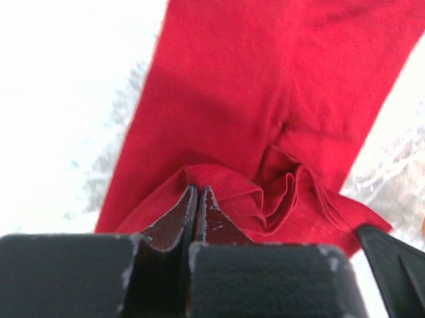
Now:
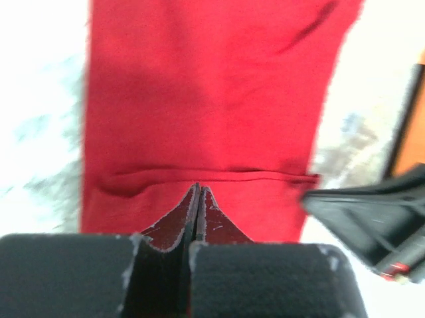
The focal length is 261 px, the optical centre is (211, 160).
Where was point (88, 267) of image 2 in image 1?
on the gripper
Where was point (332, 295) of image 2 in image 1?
on the gripper
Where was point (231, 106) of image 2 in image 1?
[308, 25]
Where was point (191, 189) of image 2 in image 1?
on the gripper
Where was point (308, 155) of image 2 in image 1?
[371, 118]
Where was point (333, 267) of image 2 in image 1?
on the gripper
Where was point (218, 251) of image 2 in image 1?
on the gripper
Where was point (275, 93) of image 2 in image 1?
[354, 31]
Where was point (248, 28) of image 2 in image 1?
out of view
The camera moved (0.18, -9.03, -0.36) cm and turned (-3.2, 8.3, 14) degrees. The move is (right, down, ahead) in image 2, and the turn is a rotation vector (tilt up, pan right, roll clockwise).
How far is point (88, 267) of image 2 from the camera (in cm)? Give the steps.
Same point in image 1: it moves with the camera, so can't triangulate
Depth ≈ 3.1 cm
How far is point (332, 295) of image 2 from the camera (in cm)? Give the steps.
Same point in image 1: it moves with the camera, so can't triangulate
Depth ≈ 2.9 cm
